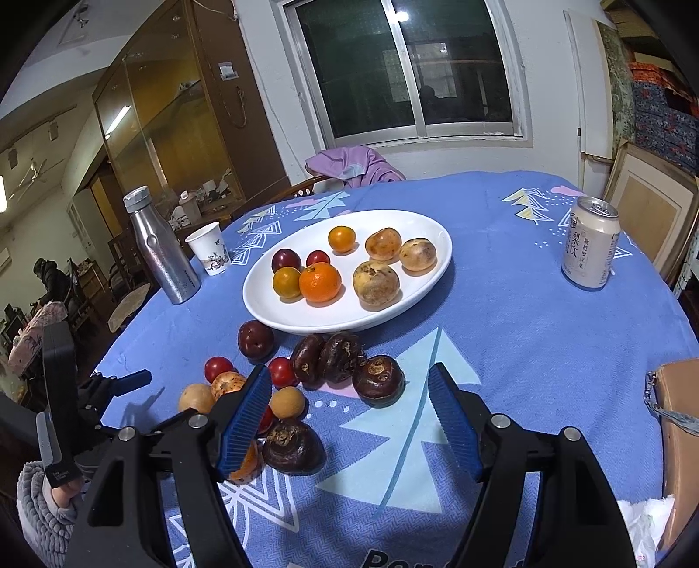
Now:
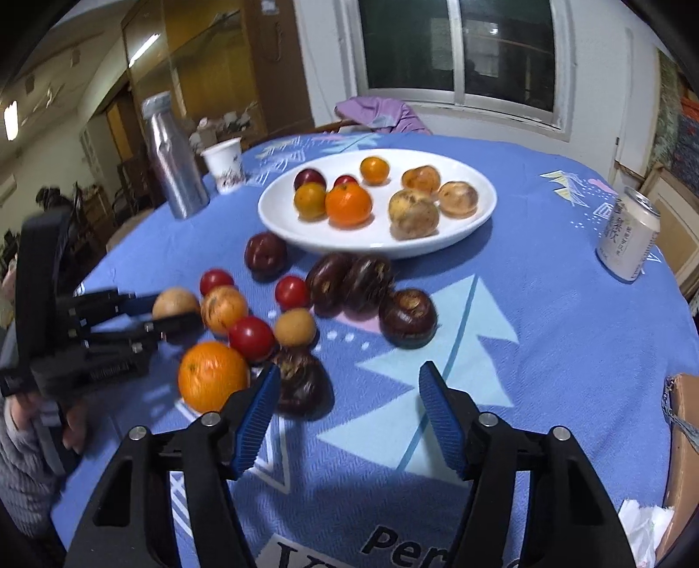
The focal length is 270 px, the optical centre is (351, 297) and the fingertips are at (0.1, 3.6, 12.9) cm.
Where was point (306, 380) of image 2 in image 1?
[299, 444]
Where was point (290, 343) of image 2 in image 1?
[284, 415]
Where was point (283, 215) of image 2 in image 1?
[265, 302]
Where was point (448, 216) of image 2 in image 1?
[410, 274]
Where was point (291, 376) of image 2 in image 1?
[287, 443]
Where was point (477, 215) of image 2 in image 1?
[437, 267]
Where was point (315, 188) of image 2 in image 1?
[289, 271]
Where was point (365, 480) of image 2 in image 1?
[356, 516]
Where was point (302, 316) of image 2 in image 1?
[291, 392]
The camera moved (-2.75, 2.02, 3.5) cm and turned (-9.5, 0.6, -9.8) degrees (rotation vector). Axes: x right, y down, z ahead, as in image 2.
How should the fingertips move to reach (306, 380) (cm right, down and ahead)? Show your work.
Match in image 1: (299, 444)
Lens distortion: too large to triangulate
Depth ~ 14.1 cm
Right of the camera ~ -2.5 cm
Down from the camera ~ 4.5 cm
From the fingertips = (right, down, depth) - fingertips = (-2.5, 4.5, 14.1) - (0.1, 3.6, 12.9) = (-2.6, 0.9, 1.2) cm
Is that point where the fingertips would close? maybe
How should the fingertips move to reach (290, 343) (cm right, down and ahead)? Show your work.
Match in image 1: (284, 415)
Lens distortion: too large to triangulate
Depth ~ 16.6 cm
Right of the camera ~ -3.9 cm
Down from the camera ~ 2.9 cm
From the fingertips = (right, down, depth) - fingertips = (-3.9, 2.9, 16.6) - (0.1, 3.6, 12.9) = (-4.0, -0.7, 3.7) cm
Is that point where the fingertips would close? no
